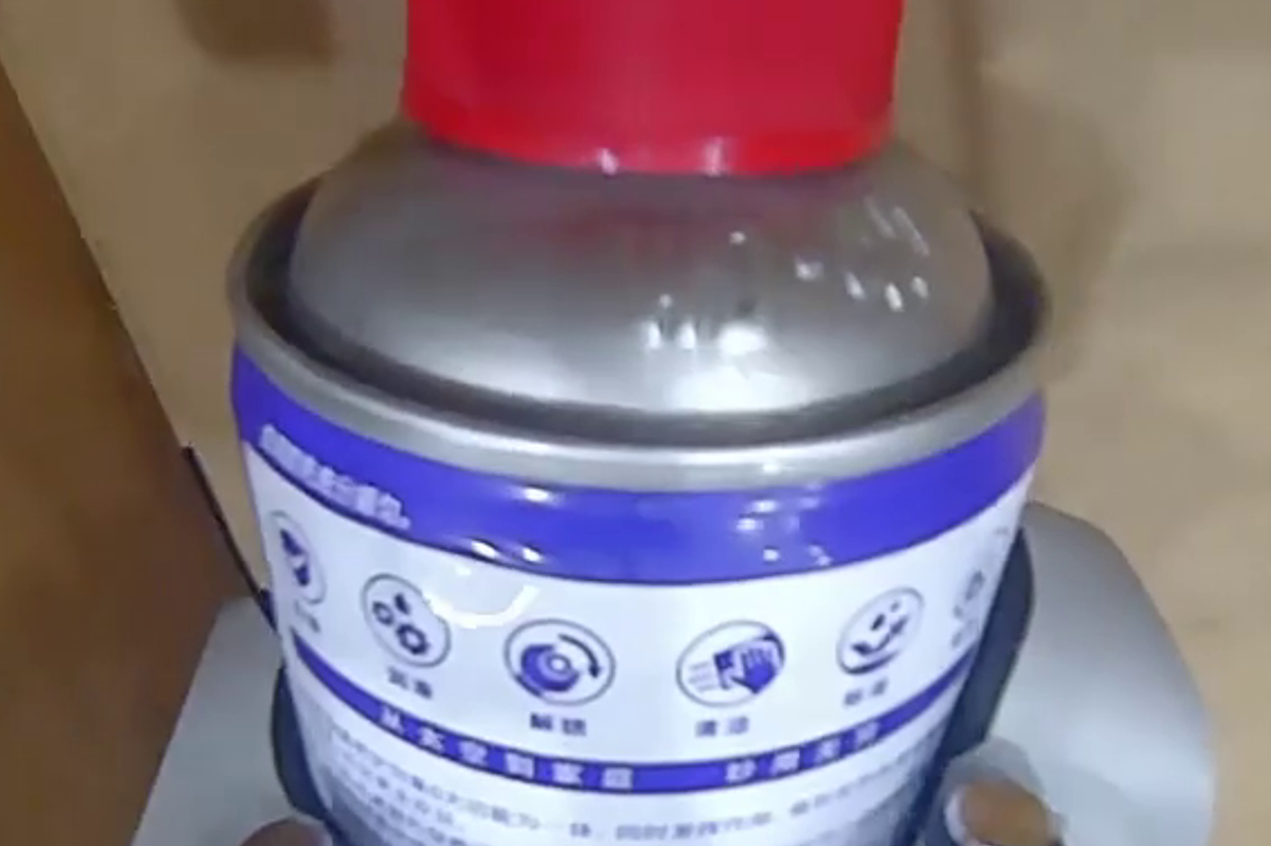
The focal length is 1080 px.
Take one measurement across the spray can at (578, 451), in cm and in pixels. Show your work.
Actual size ≈ 5.4 cm
Endpoints: (245, 451), (1036, 451)
Size in pixels = 1036 − 245 = 791 px
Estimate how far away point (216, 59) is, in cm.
10.7
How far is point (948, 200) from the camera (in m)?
0.08
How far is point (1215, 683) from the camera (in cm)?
13.9
